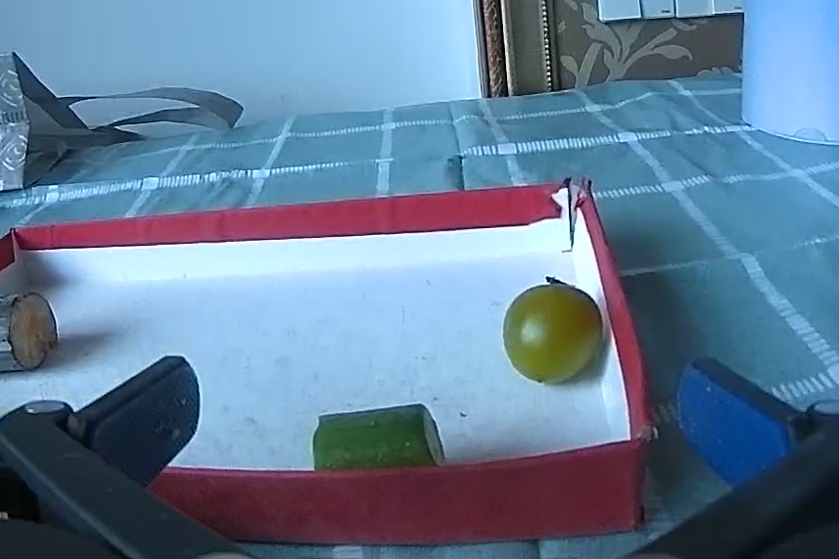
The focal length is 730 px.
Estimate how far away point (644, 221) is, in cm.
39.1
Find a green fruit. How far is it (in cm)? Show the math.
Position in the image: (551, 333)
Endpoints: (506, 352), (601, 314)
Apparent span = √((601 - 506)² + (352 - 314)²) = 102 px
Physical span ≈ 3.6 cm
Distance = focal length · physical span / apparent span = 730 · 3.6 / 102 = 25.8 cm
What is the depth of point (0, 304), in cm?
27.5
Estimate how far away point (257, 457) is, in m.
0.232
